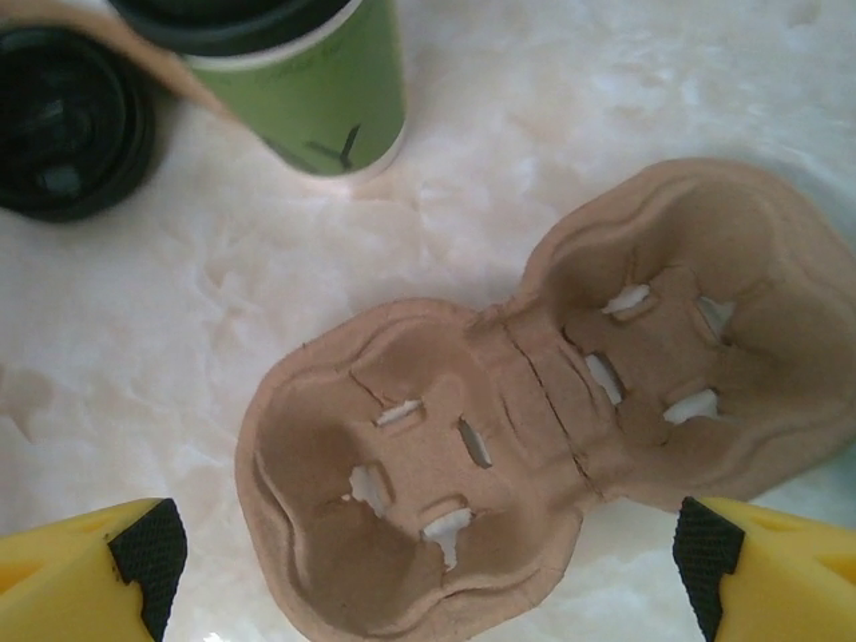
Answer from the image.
- Need to align with the loose black lid @ (x=60, y=121): what's my horizontal and vertical correction?
- That's 17.7 centimeters to the left and 5.3 centimeters up.
- Estimate the left/right move needed to align the gripper with the brown pulp cup carrier @ (x=535, y=428).
- Roughly 3.4 centimeters to the right for the brown pulp cup carrier @ (x=535, y=428).
- How much distance separates the camera from the brown pulp cup carrier @ (x=535, y=428)?
- 16.6 centimeters from the camera.
